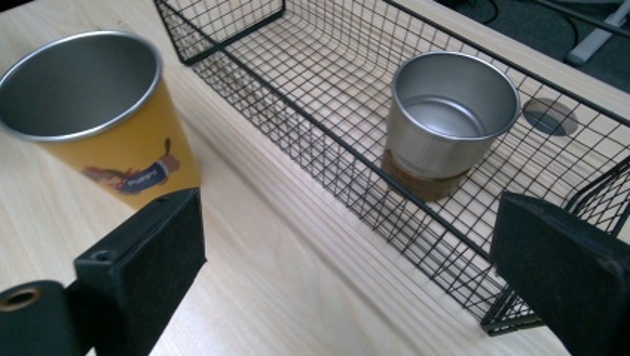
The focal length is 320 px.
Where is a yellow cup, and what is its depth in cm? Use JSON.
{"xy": [86, 104], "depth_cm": 21.6}
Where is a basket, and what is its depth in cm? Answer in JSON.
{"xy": [297, 58], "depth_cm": 35.2}
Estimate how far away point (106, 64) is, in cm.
20.8
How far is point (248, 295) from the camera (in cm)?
22.1
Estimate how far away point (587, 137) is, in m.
0.292
